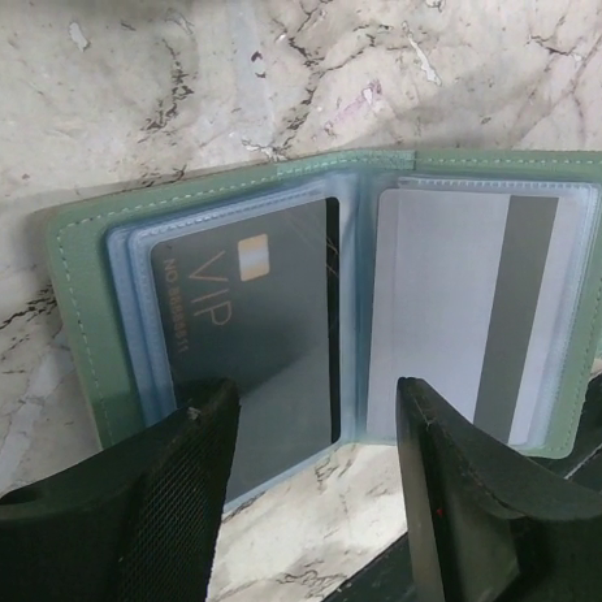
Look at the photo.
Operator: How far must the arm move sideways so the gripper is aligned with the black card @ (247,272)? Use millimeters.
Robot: 16 mm left
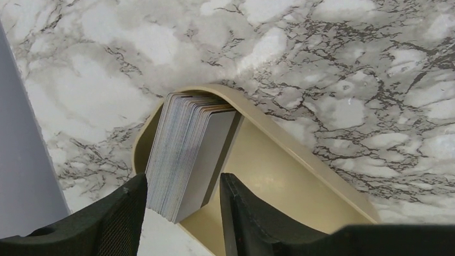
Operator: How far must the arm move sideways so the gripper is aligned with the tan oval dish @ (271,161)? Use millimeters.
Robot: 66 mm right
